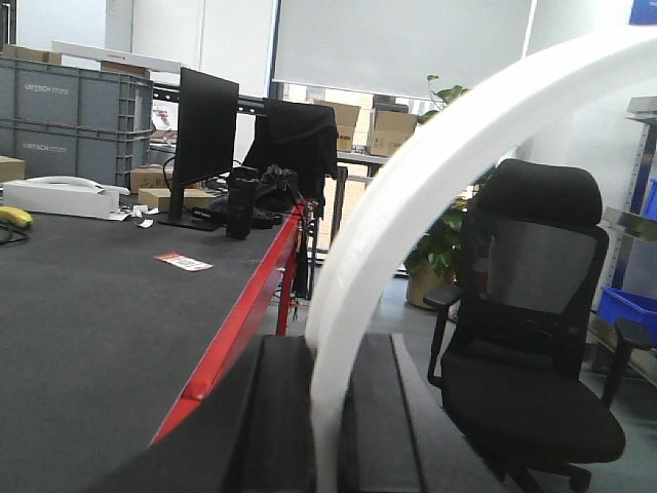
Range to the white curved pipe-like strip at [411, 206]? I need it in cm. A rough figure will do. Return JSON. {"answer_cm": 8}
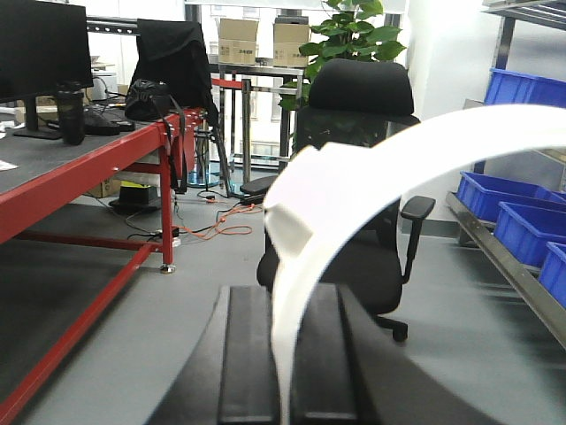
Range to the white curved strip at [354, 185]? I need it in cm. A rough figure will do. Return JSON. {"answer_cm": 8}
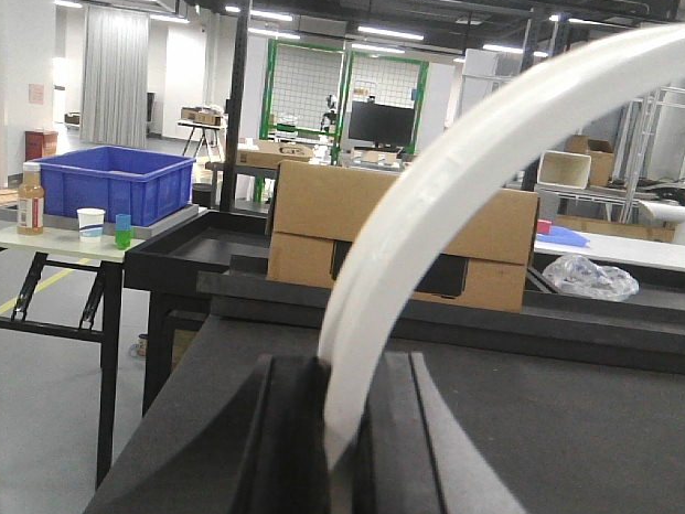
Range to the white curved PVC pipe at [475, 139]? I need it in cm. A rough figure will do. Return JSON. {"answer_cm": 8}
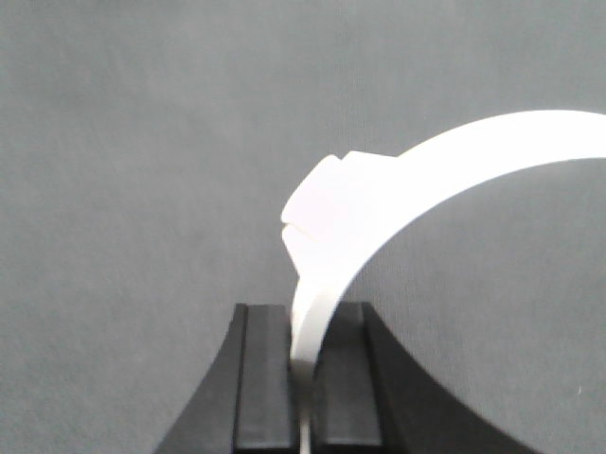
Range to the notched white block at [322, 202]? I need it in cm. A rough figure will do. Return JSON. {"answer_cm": 11}
